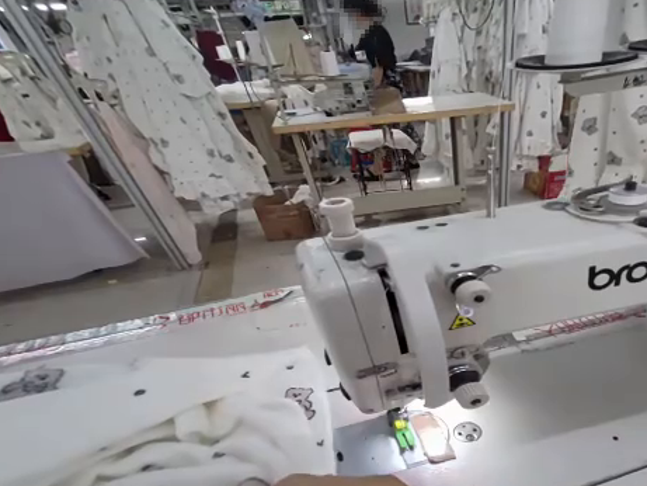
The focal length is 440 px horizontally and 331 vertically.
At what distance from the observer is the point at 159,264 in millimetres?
2615

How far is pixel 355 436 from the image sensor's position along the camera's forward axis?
332mm

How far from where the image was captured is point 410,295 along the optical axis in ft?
0.531

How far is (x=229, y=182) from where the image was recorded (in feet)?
7.849

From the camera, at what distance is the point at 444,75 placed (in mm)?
2587

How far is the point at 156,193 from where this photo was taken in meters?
2.458

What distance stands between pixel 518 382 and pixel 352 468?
0.166 metres

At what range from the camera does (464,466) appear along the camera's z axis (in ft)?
0.896

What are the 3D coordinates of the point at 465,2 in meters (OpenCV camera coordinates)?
(0.742, -1.587, 2.419)

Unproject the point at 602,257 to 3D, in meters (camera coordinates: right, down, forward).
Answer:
(0.139, 0.007, 0.197)

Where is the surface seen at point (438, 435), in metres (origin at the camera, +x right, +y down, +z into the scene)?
(0.087, 0.200, 0.308)

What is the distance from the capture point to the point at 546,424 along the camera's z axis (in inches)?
11.44

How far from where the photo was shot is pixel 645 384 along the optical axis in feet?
0.985
